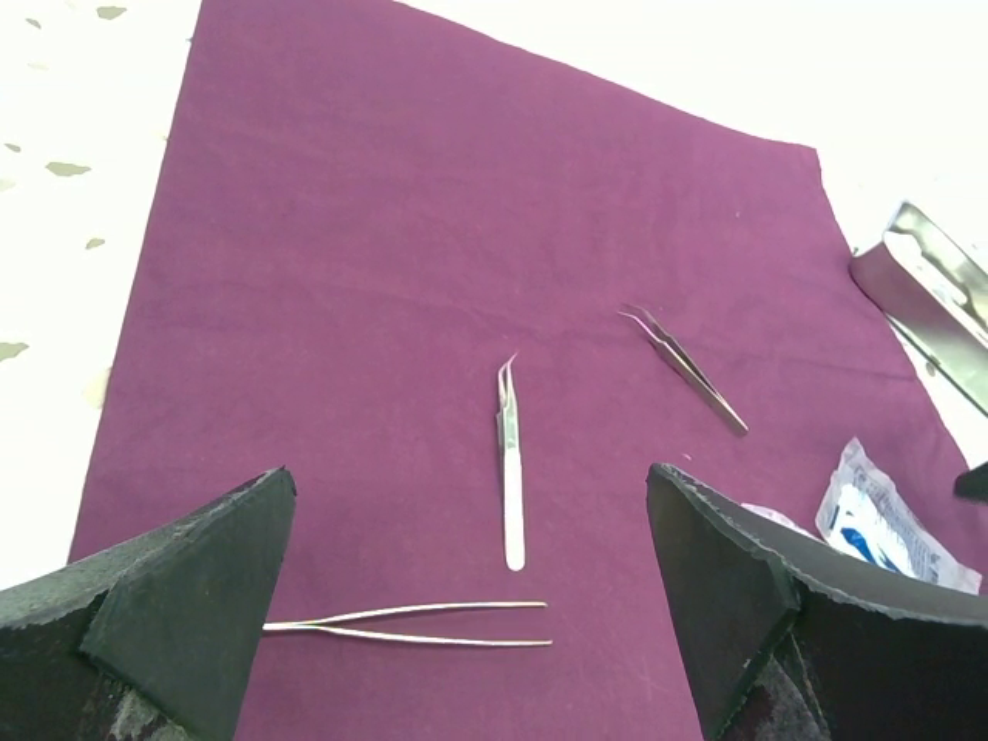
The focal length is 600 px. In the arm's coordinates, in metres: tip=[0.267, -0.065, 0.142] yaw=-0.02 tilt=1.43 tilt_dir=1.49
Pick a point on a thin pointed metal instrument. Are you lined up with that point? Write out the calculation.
Thin pointed metal instrument: pixel (670, 351)
Spot straight below the gripper: (355, 592)
Gap right in the picture ≈ 0.188 m
Gap up in the picture ≈ 0.173 m
Picture right, in the arm's axes = (cos(yaw), sin(yaw)) = (cos(-0.02), sin(-0.02)) = (1.000, -0.020)
Picture up, in the arm's axes = (-sin(yaw), cos(yaw)) = (0.020, 1.000)
Move = gap right · picture right + gap up · picture up = 0.188 · (1.000, -0.020) + 0.173 · (0.020, 1.000) = (0.191, 0.169) m
Target = tip + move = (0.267, -0.065) + (0.191, 0.169) = (0.458, 0.104) m
Distance to move = √(0.191² + 0.169²) = 0.255 m
Lined up (within 0.02 m)? 0.255 ≥ 0.02, so no
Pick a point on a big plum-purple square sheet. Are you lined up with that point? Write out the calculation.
Big plum-purple square sheet: pixel (403, 201)
Spot straight below the gripper: (355, 592)
Gap right in the picture ≈ -0.001 m
Gap up in the picture ≈ 0.236 m
Picture right, in the arm's axes = (cos(yaw), sin(yaw)) = (cos(-0.02), sin(-0.02)) = (1.000, -0.020)
Picture up, in the arm's axes = (-sin(yaw), cos(yaw)) = (0.020, 1.000)
Move = gap right · picture right + gap up · picture up = -0.001 · (1.000, -0.020) + 0.236 · (0.020, 1.000) = (0.004, 0.236) m
Target = tip + move = (0.267, -0.065) + (0.004, 0.236) = (0.271, 0.171) m
Distance to move = √(0.004² + 0.236²) = 0.236 m
Lined up (within 0.02 m)? 0.236 ≥ 0.02, so no
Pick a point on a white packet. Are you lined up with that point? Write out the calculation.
White packet: pixel (866, 521)
Spot straight below the gripper: (355, 592)
Gap right in the picture ≈ 0.327 m
Gap up in the picture ≈ 0.073 m
Picture right, in the arm's axes = (cos(yaw), sin(yaw)) = (cos(-0.02), sin(-0.02)) = (1.000, -0.020)
Picture up, in the arm's axes = (-sin(yaw), cos(yaw)) = (0.020, 1.000)
Move = gap right · picture right + gap up · picture up = 0.327 · (1.000, -0.020) + 0.073 · (0.020, 1.000) = (0.328, 0.066) m
Target = tip + move = (0.267, -0.065) + (0.328, 0.066) = (0.595, 0.001) m
Distance to move = √(0.328² + 0.066²) = 0.335 m
Lined up (within 0.02 m)? 0.335 ≥ 0.02, so no
